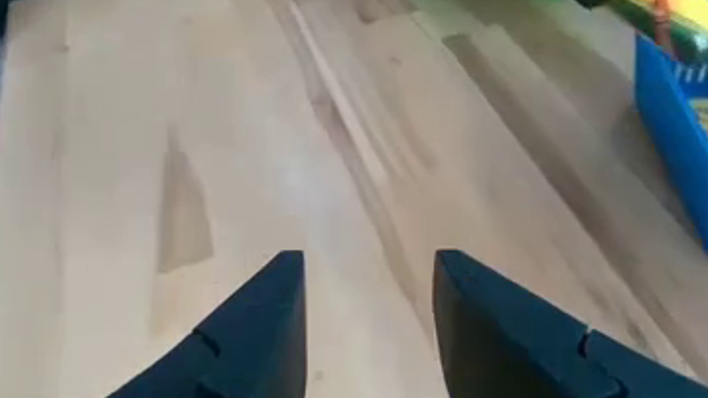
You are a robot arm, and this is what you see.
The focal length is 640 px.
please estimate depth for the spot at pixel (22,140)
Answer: It's about 41.5 cm away.
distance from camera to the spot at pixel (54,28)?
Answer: The camera is 50.7 cm from the spot at pixel (54,28).
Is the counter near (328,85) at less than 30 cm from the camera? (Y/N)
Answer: N
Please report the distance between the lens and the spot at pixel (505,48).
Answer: The camera is 43.4 cm from the spot at pixel (505,48).
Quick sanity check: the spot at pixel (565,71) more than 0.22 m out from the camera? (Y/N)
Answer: Y
